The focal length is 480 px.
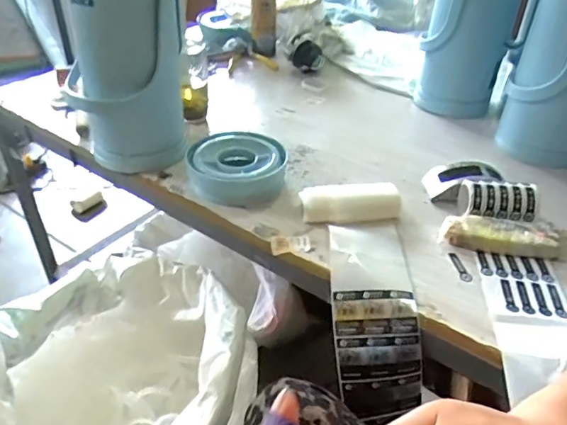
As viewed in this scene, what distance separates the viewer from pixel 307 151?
0.86 meters

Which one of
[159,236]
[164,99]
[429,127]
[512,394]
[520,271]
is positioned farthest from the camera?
[159,236]

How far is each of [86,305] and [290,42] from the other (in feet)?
2.73

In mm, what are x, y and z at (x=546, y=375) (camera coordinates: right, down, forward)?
(273, 169, 502)

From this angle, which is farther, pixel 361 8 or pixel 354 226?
pixel 361 8

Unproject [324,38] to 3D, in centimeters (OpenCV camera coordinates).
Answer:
(10.0, -42.5, 118.4)

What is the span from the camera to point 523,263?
635 millimetres

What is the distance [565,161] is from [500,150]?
0.10 m

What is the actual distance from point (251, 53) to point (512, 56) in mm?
614

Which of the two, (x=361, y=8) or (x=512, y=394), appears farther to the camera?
(x=361, y=8)

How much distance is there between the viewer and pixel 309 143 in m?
0.89

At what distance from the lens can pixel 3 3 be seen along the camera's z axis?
230.7 cm

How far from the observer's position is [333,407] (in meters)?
0.50

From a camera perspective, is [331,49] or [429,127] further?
[331,49]

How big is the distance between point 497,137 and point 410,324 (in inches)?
19.54

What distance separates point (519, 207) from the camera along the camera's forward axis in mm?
691

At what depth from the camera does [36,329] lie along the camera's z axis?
0.62 meters

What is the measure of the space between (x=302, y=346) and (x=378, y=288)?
726 millimetres

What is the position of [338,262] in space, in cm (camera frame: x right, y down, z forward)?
(7.1, 6.4, 62.3)

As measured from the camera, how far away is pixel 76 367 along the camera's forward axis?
0.74m

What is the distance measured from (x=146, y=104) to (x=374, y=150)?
39.5 centimetres

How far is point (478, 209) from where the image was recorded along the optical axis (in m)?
0.69

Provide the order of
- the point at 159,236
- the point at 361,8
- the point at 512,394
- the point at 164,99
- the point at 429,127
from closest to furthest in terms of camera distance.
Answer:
the point at 512,394 → the point at 164,99 → the point at 429,127 → the point at 159,236 → the point at 361,8
